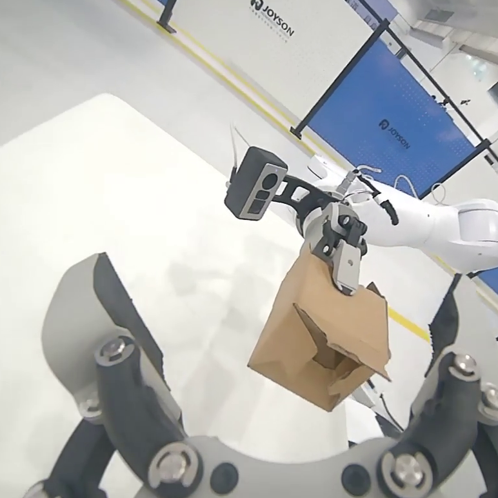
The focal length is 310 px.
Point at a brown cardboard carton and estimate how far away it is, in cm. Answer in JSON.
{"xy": [324, 342], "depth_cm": 22.4}
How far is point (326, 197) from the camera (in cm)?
36.4
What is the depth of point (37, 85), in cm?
126.6
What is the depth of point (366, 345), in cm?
22.0
